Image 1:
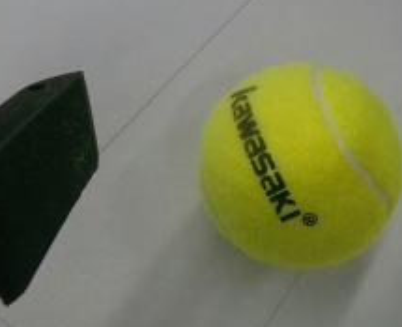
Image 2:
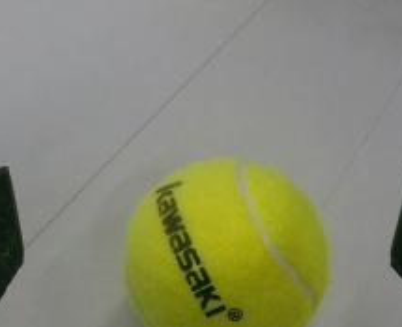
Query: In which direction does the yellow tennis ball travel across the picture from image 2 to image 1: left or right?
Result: Right
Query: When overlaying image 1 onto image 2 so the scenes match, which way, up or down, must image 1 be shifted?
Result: Down
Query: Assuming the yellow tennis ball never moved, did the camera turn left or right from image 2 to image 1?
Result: Left
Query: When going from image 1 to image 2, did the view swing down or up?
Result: Up
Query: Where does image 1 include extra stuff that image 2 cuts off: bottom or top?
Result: Bottom
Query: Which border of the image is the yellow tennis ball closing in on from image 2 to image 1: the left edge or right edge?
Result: Right edge
